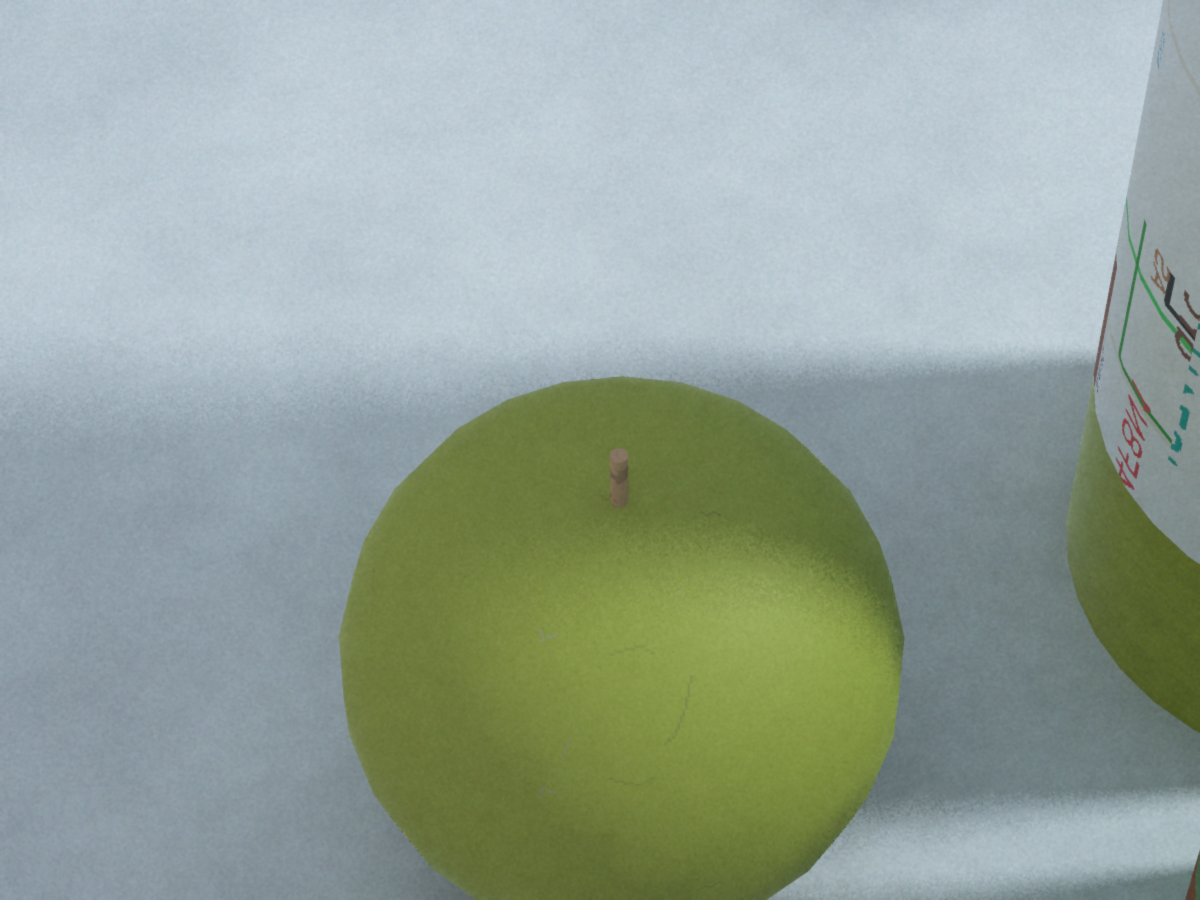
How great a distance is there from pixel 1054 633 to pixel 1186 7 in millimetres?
132

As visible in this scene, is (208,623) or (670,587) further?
(208,623)

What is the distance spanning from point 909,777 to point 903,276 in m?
0.106

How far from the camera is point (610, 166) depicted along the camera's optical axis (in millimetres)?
553

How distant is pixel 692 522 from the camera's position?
0.408 metres

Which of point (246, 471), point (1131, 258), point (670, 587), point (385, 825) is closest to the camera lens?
point (670, 587)

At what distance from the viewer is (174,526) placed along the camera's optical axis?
50.3 cm

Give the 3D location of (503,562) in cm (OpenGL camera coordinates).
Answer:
(-1.3, -1.5, -40.6)

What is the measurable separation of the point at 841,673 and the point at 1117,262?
81 millimetres

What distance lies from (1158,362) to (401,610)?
4.53 inches

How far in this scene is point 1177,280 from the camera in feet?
1.361

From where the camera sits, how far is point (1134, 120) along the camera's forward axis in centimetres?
55.8

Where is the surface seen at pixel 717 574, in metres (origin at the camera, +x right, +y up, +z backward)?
(0.016, -0.017, -0.404)

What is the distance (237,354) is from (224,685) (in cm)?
7.0

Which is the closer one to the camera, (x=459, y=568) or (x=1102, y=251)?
(x=459, y=568)

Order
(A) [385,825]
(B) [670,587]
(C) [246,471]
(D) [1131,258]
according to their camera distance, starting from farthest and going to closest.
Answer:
1. (C) [246,471]
2. (A) [385,825]
3. (D) [1131,258]
4. (B) [670,587]

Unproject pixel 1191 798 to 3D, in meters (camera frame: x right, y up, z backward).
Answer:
(0.093, -0.055, -0.468)

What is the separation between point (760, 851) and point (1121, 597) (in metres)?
0.091

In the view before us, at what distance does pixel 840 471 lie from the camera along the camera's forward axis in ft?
1.668

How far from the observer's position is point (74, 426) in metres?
0.516

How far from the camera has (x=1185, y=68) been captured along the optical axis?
394 mm

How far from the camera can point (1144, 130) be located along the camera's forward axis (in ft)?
1.378
